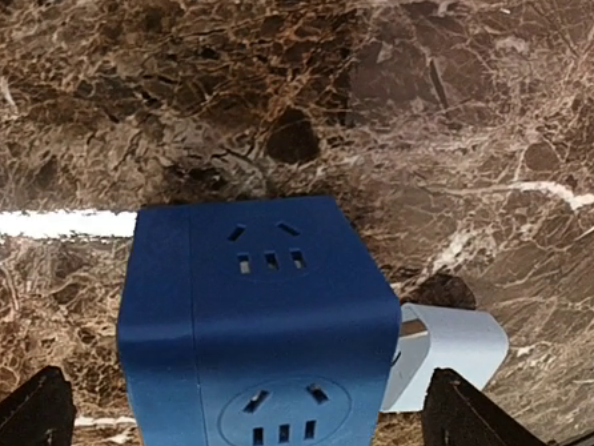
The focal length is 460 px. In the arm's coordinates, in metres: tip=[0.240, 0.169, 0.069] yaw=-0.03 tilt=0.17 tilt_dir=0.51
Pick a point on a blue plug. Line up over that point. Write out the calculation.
Blue plug: at (259, 316)
Spot straight below the gripper: (250, 398)
Offset right in the picture ≈ 0.002 m
Offset up in the picture ≈ 0.021 m
Picture right, in the arm's axes = (cos(yaw), sin(yaw)) = (cos(-0.03), sin(-0.03)) = (1.000, -0.030)
Picture up, in the arm's axes = (-sin(yaw), cos(yaw)) = (0.030, 1.000)
Move = offset right × picture right + offset up × picture up = 0.002 × (1.000, -0.030) + 0.021 × (0.030, 1.000) = (0.003, 0.021) m
Target = tip + move = (0.240, 0.169) + (0.003, 0.021) = (0.243, 0.190) m
Length of the move = √(0.003² + 0.021²) = 0.021 m
Lined up to begin with (within 0.02 m)? 0.021 ≥ 0.02, so no
